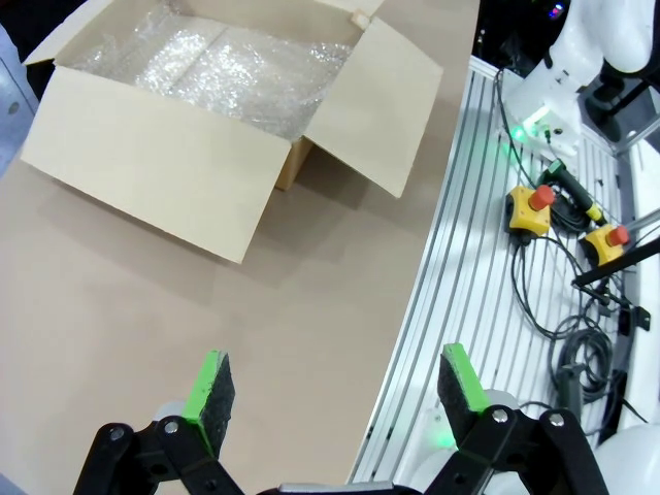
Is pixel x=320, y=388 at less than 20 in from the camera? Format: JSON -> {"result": true}
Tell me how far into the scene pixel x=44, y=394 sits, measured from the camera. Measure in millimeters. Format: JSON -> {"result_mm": 316}
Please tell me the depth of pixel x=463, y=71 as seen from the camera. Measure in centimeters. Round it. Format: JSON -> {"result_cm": 57}
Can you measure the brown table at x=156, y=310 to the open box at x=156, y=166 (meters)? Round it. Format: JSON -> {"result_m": 0.15}
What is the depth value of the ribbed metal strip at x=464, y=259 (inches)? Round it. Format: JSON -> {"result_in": 25}
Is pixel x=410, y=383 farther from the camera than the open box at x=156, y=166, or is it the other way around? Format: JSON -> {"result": "pixel x=410, y=383"}
